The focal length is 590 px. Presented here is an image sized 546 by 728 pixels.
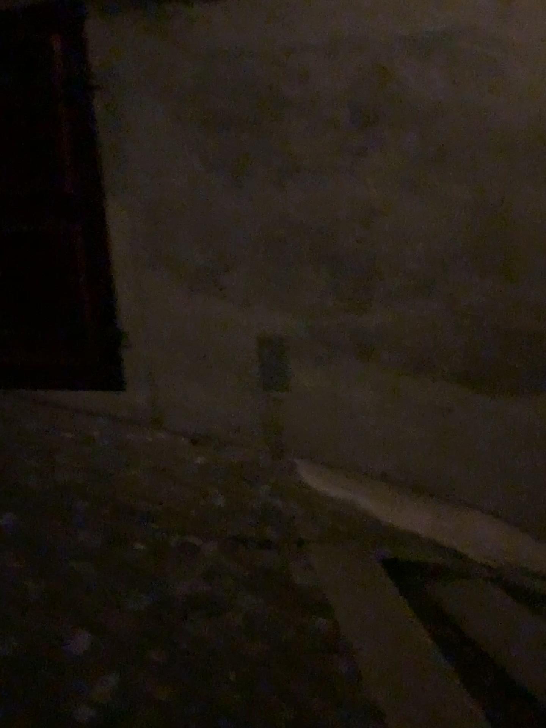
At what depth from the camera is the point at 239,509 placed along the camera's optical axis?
267 cm

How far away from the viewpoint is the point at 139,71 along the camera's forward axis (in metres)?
2.88

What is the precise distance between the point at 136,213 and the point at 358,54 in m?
1.31

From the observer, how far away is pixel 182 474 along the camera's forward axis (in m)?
2.90

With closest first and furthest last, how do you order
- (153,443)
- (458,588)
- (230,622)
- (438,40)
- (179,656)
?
1. (179,656)
2. (230,622)
3. (458,588)
4. (438,40)
5. (153,443)

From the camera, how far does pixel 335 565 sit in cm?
233

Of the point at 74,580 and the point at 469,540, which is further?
the point at 469,540

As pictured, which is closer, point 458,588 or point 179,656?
point 179,656

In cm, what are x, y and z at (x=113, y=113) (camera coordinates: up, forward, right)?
(121, 297, -79)

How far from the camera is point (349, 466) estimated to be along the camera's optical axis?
3148 mm

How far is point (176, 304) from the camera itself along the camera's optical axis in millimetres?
3129

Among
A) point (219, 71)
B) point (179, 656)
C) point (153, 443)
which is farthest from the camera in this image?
point (153, 443)

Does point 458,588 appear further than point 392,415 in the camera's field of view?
No

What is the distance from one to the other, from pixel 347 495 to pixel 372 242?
4.07 feet

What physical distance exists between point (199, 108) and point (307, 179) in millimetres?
629

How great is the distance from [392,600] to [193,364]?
1.59 meters

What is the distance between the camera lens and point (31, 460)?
9.01 ft

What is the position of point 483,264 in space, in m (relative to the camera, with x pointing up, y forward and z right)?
(0.43, 2.76, 0.98)

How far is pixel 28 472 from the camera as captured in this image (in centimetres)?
264

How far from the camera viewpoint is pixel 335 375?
306 cm

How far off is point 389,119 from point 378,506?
5.95 ft

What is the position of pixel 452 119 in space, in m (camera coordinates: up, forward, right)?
(1.05, 2.63, 0.80)

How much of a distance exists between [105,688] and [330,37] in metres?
2.66
